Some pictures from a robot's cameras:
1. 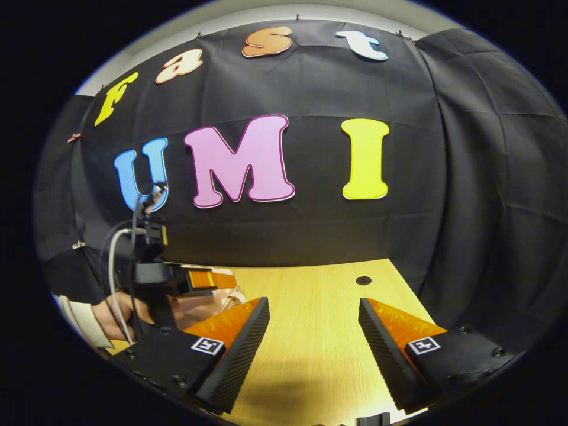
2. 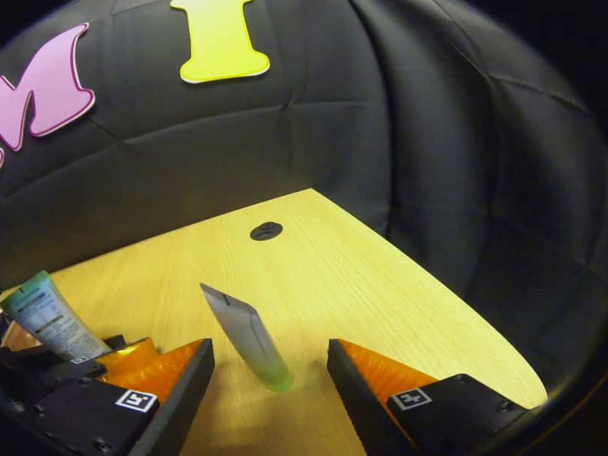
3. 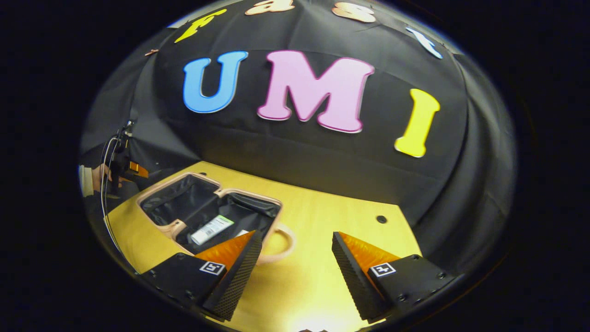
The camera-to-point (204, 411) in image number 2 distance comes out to 12 centimeters.
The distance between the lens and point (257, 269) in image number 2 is 30 centimeters.
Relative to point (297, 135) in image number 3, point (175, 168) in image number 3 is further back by 12 centimeters.
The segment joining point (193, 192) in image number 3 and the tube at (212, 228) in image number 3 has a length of 17 centimeters.
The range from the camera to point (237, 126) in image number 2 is 39 centimeters.
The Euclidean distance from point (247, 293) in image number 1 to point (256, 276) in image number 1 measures 11 centimeters.
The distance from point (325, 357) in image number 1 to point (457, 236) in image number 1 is 69 centimeters.
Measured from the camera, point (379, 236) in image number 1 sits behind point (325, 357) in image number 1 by 35 centimeters.
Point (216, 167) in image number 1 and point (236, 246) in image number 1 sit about 34 centimeters from each other.
